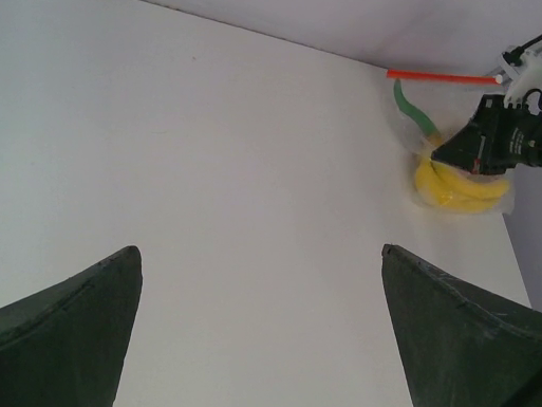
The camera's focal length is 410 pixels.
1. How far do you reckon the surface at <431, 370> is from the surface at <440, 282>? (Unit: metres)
0.02 m
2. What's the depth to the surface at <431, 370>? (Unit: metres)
0.11 m
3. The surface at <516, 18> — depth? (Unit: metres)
0.67 m
